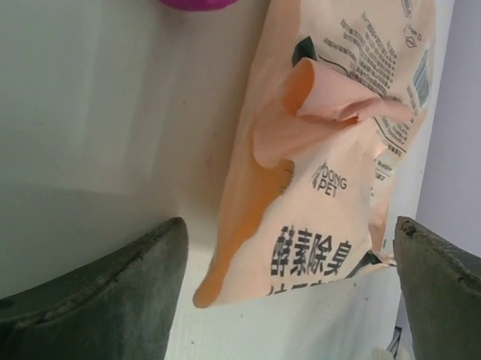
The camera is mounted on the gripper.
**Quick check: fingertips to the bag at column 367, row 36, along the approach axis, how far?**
around 10.2 centimeters

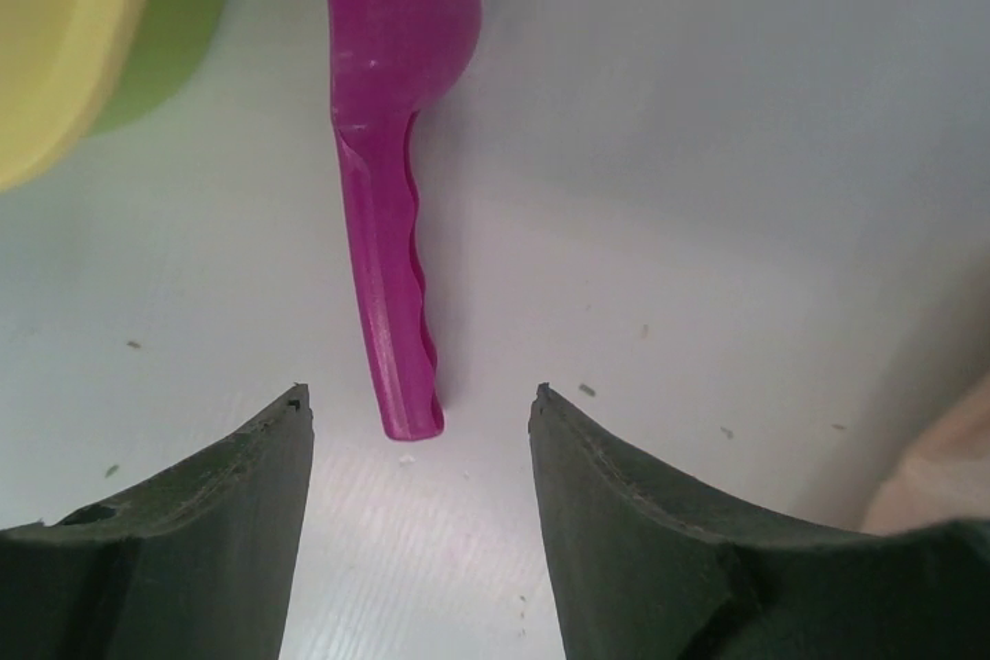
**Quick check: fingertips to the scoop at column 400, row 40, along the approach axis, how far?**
around 8.8 centimeters

